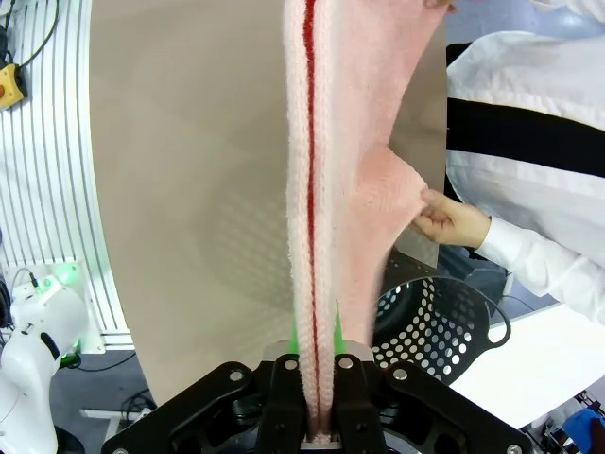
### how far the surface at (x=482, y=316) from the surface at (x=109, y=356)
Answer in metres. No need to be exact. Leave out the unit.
1.85

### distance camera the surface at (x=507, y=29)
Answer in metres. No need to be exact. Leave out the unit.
1.38

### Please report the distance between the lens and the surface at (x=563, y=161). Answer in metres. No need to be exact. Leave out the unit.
0.35

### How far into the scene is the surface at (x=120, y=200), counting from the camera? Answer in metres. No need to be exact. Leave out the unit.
0.49

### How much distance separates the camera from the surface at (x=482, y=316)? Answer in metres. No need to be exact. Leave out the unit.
0.45

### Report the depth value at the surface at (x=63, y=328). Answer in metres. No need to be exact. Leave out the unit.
0.55

